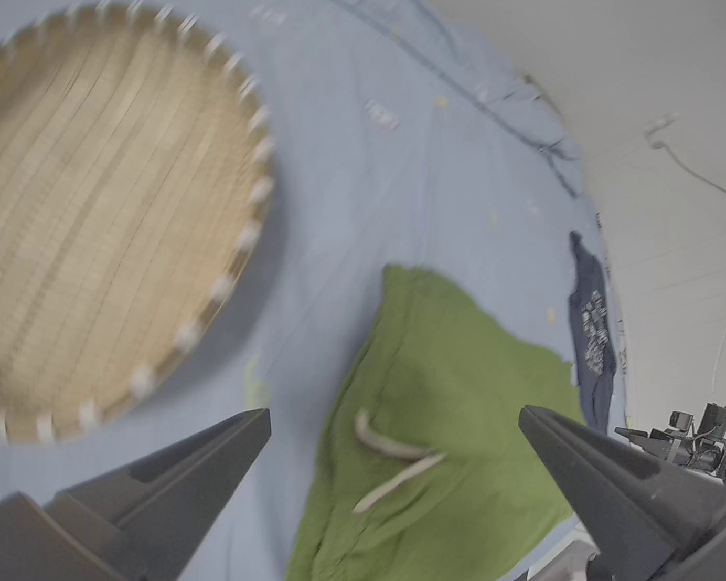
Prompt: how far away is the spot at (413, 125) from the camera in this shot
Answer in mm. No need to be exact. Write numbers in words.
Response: Three hundred fifty millimetres.

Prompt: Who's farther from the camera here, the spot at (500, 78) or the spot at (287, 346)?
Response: The spot at (500, 78).

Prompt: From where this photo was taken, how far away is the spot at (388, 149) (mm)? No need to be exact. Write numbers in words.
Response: Three hundred nine millimetres.

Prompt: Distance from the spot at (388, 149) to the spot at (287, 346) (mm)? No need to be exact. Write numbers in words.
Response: Two hundred fifty-five millimetres.

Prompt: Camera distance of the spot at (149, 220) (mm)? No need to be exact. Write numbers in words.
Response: One hundred sixty-four millimetres.

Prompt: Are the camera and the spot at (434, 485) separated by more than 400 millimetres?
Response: No.

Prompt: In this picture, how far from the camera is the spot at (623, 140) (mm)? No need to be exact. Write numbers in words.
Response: Eight hundred thirty-six millimetres.

